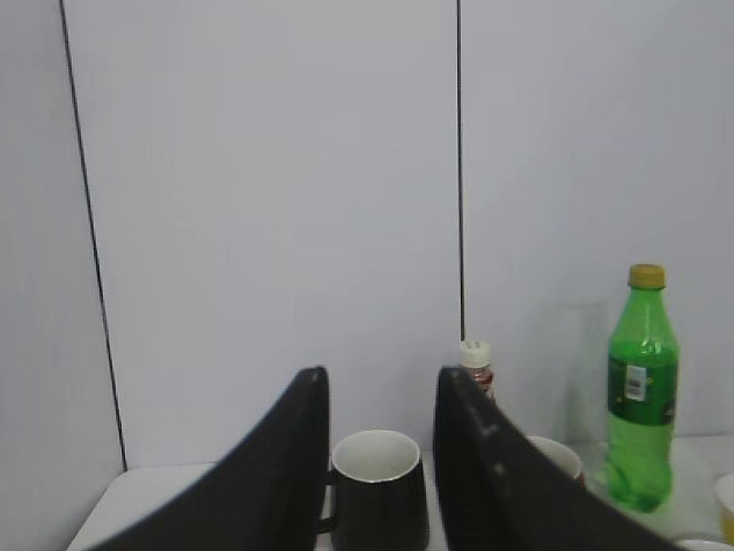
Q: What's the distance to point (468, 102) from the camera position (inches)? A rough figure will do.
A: about 24in
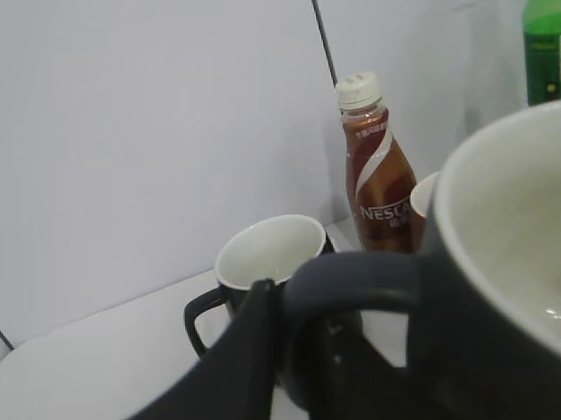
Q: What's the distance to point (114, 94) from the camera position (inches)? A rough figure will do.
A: about 15in
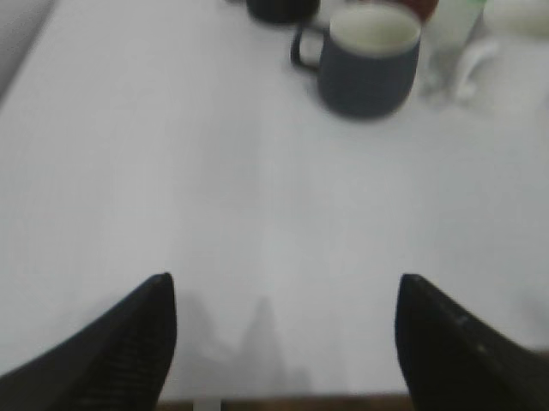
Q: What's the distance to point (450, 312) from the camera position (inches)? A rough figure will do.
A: about 4in
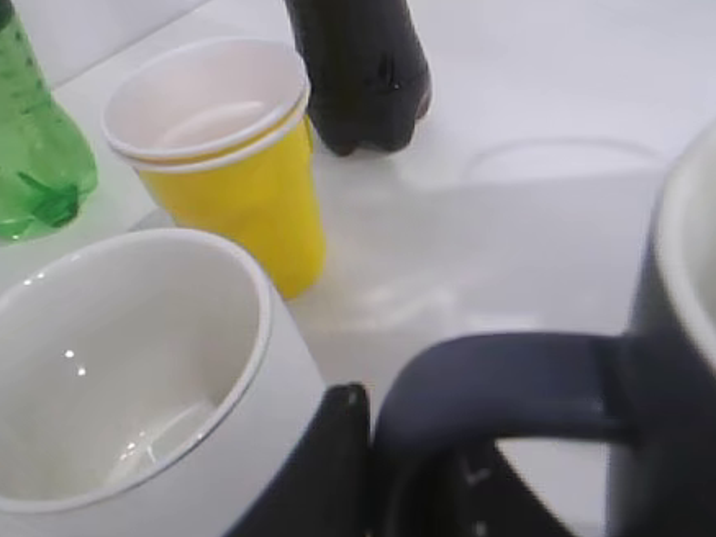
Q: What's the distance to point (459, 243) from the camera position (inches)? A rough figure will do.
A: about 12in
